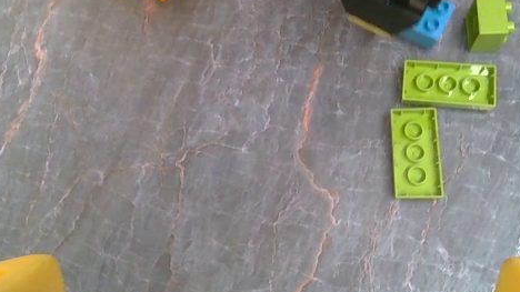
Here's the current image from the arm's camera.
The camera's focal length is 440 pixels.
The along-axis distance from the fingertips to the small light blue brick works out to 0.25m.
The estimated depth of the lime green lego at pixel <415, 127> from the camera is 0.32m.
The small light blue brick lies to the gripper's right.
